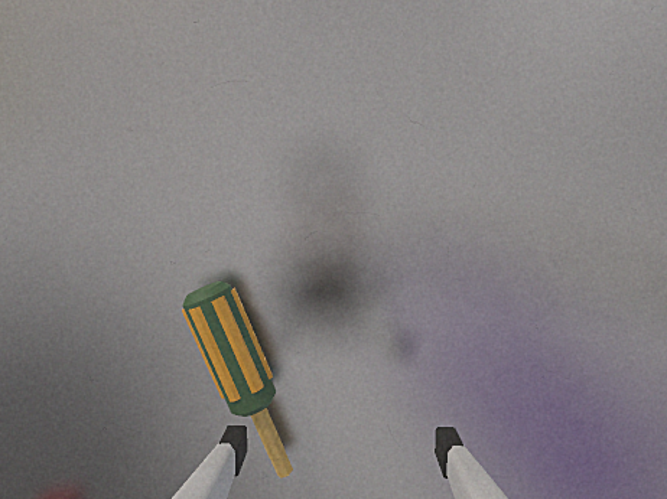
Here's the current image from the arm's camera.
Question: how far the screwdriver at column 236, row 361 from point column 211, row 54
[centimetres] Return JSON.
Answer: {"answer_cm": 12.9}

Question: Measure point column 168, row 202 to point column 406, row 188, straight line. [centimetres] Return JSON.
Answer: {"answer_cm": 10.5}

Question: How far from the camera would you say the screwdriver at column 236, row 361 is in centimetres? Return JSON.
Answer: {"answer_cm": 19.7}

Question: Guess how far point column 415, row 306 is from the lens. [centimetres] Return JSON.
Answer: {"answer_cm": 21.8}

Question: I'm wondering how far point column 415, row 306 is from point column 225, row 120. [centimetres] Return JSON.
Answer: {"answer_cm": 11.7}

